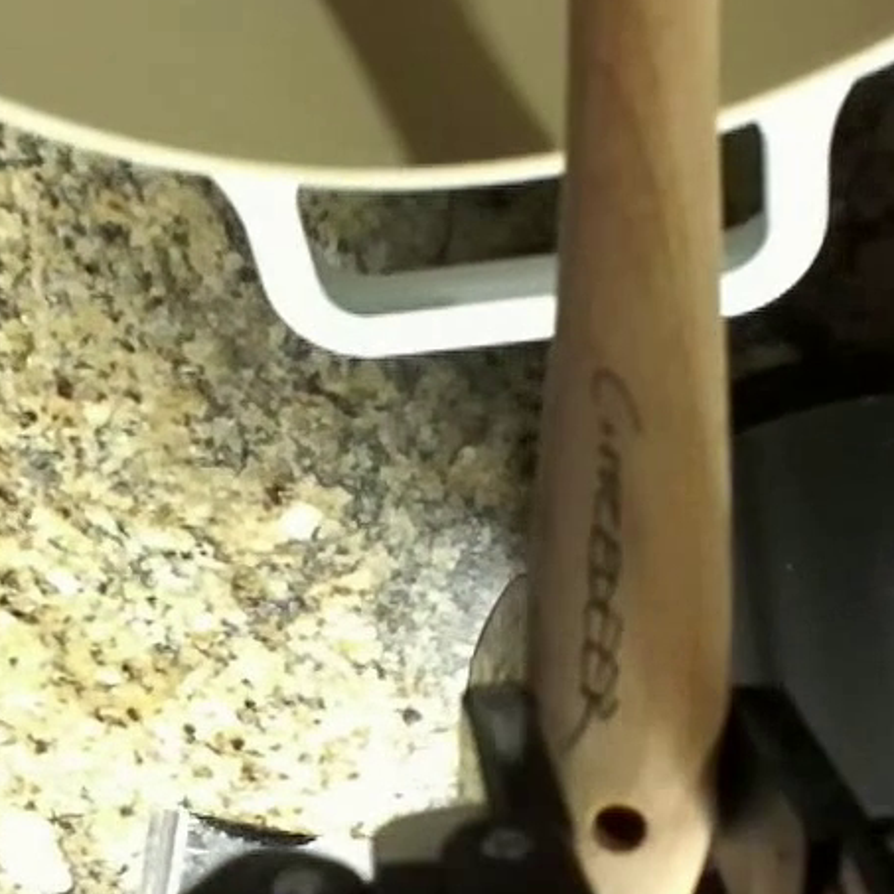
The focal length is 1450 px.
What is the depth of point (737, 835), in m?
0.161
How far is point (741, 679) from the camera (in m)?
0.349
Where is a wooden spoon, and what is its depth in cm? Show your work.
Position in the image: (638, 370)
Endpoints: (539, 446), (729, 446)
Apparent span = 729 − 539 = 190 px
True span ≈ 2.2 cm
Depth = focal length × true span / apparent span = 1450 × 2.2 / 190 = 16.8 cm
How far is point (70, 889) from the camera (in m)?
0.676
